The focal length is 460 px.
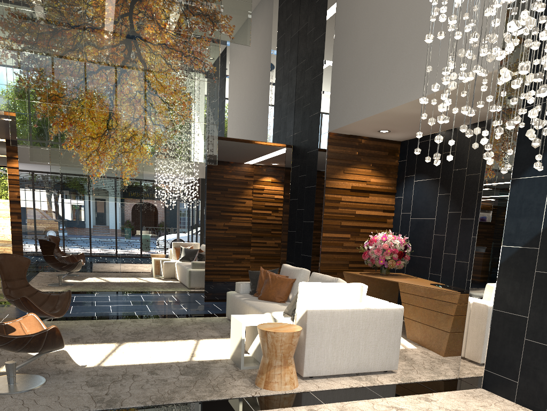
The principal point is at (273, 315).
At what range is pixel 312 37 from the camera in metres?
7.33

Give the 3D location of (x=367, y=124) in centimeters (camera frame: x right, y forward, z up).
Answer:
(129, 633, 263)

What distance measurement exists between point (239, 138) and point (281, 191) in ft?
11.7

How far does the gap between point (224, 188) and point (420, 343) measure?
6.74 metres

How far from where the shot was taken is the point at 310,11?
7.38m

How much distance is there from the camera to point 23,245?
700 cm

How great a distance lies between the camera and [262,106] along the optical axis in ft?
25.7

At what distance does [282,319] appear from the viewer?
15.7ft

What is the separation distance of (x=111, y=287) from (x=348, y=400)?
513 cm

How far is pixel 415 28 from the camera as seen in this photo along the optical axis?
16.4 ft

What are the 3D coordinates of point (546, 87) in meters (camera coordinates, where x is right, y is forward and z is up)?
(1.27, 2.14, 1.06)

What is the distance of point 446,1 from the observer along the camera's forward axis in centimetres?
268

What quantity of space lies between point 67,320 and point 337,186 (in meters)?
4.40

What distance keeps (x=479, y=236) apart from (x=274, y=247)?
760 centimetres

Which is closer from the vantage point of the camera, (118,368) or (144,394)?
(144,394)

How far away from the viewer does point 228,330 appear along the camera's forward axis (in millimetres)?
6015

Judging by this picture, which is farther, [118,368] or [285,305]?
[285,305]

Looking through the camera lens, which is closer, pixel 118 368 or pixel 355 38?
pixel 118 368

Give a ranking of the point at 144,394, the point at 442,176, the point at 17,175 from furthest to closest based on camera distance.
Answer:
1. the point at 17,175
2. the point at 442,176
3. the point at 144,394

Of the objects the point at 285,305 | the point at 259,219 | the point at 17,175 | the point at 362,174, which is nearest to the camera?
the point at 285,305

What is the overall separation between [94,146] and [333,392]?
4.76 m

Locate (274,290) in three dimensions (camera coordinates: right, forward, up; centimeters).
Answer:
(2, 587, 32)

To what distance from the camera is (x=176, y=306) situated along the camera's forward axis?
758 centimetres
